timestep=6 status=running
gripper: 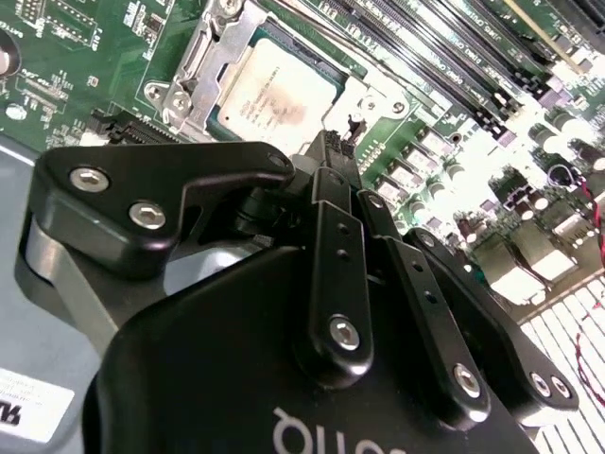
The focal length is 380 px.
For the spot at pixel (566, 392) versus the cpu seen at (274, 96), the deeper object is the cpu seen at (274, 96).
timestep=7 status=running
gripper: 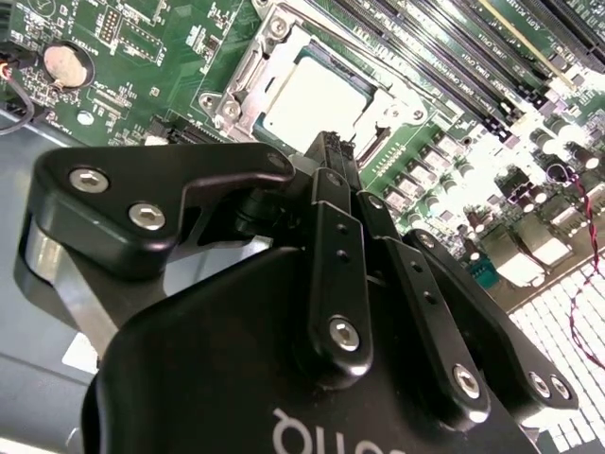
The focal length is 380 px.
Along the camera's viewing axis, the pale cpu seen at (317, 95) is 18.7 cm out.
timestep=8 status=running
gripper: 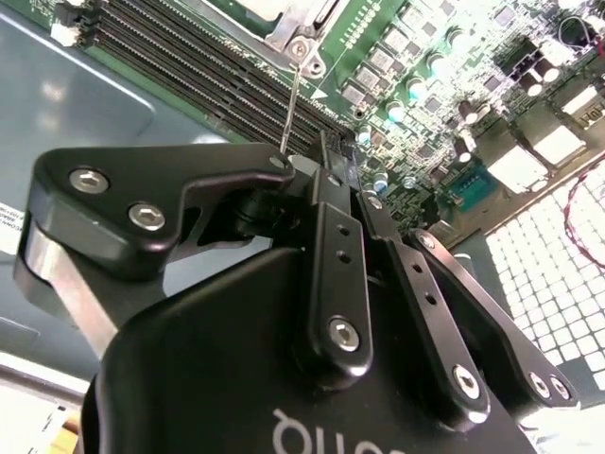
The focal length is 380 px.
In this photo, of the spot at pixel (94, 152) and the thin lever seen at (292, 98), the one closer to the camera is the spot at pixel (94, 152).
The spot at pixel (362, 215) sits 12.4 cm from the camera.
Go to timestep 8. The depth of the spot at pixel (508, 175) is 18.1 cm.
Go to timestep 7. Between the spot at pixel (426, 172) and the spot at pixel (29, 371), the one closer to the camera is the spot at pixel (29, 371).
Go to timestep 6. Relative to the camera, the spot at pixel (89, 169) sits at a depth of 7.6 cm.
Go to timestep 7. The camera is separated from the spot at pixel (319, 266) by 8.2 cm.
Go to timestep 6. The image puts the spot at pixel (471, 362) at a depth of 7.9 cm.
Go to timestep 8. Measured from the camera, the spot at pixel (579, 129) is 17.1 cm away.
